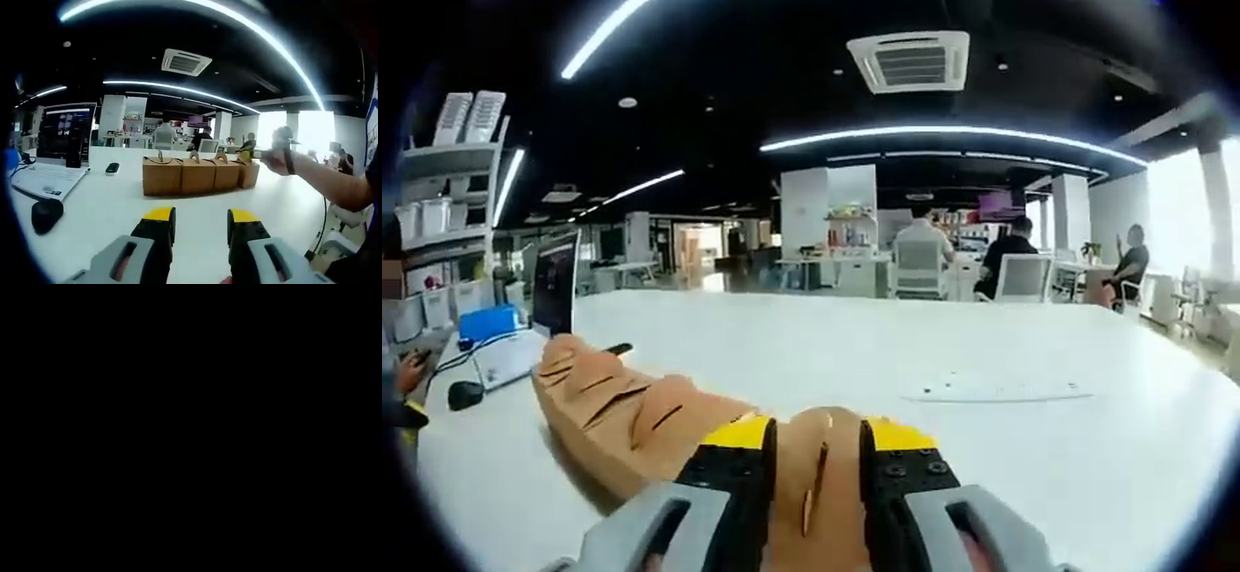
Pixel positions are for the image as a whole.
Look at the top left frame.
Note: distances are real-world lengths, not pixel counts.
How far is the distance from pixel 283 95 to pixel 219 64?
2.41 meters

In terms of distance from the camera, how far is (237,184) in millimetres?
418

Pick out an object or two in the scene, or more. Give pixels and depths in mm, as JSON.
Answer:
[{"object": "white worktop", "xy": [106, 207], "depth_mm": 188}]

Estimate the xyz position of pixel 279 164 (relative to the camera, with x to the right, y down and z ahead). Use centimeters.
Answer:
(24.1, 3.6, 31.3)

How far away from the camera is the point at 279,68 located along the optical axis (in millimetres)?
1855

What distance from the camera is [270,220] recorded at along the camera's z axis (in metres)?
0.22

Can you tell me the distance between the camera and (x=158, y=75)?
2.94 m

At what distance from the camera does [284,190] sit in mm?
395

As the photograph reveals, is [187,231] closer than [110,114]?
Yes

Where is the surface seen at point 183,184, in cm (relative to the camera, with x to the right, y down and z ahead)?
(-3.9, 8.4, 31.5)

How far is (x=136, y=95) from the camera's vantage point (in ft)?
13.98

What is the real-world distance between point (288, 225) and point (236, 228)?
236 mm

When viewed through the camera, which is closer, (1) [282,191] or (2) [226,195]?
(2) [226,195]

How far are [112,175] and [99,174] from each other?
52mm

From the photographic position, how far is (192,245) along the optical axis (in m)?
0.15

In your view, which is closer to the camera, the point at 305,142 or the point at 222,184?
the point at 222,184

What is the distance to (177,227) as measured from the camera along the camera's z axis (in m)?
0.19

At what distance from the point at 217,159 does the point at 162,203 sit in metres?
0.22
